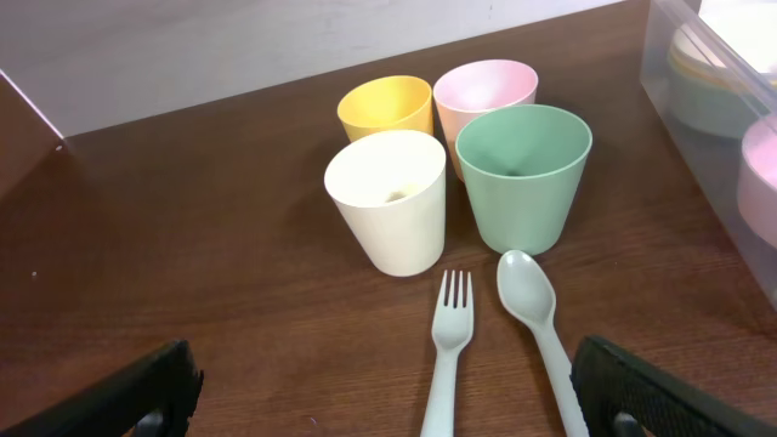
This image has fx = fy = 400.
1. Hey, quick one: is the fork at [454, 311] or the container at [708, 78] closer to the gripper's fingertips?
fork
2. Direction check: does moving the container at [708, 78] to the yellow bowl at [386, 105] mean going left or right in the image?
left
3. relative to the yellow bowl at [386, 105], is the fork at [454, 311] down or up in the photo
down
